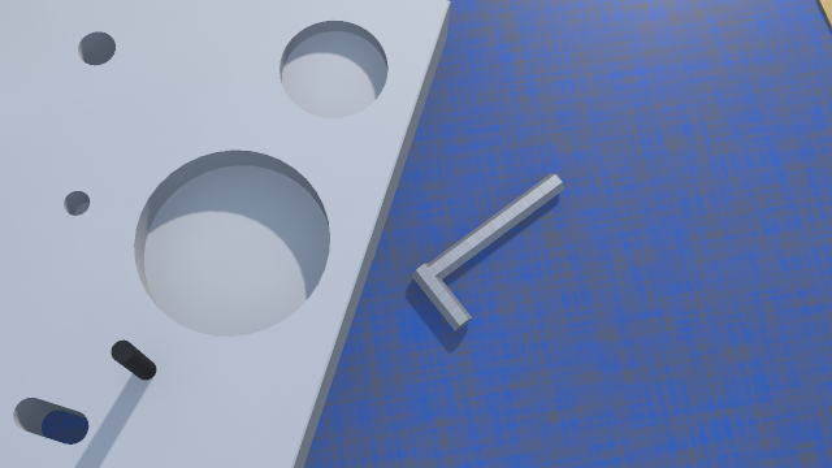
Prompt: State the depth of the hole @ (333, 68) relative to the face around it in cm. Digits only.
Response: 0.6

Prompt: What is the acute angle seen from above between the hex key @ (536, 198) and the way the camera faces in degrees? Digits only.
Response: 50

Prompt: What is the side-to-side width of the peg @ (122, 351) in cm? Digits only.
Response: 0.5

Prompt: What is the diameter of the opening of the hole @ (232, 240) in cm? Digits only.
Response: 4.9

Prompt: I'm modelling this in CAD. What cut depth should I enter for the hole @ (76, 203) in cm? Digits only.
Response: 0.9

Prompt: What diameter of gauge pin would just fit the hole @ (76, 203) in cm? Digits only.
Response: 0.7

